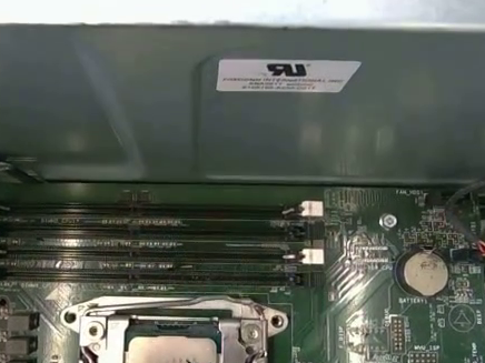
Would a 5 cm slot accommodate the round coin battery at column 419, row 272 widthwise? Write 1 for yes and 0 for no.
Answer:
1
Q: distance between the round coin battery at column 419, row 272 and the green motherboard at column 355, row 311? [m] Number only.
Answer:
0.034
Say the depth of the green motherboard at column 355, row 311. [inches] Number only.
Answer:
8.0
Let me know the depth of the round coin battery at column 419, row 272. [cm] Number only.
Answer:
19.8
